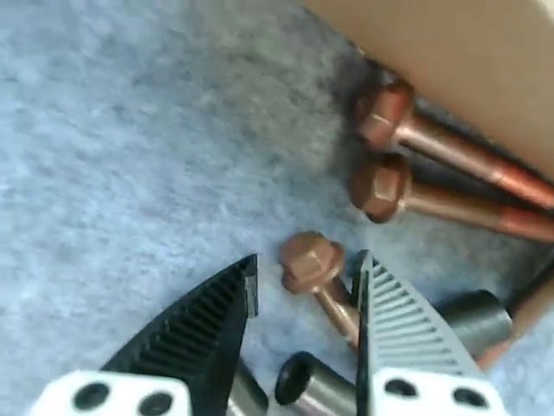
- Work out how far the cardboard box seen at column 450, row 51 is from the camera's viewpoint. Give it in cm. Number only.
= 7.2
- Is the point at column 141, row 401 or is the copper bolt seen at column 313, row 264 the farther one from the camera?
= copper bolt seen at column 313, row 264
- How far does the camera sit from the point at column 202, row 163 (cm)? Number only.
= 10.2
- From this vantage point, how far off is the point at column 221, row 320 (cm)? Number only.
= 9.5
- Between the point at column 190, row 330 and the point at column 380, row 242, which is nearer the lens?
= point at column 190, row 330
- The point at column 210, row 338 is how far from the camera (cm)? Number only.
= 9.0
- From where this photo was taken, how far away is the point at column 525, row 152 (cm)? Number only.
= 10.1
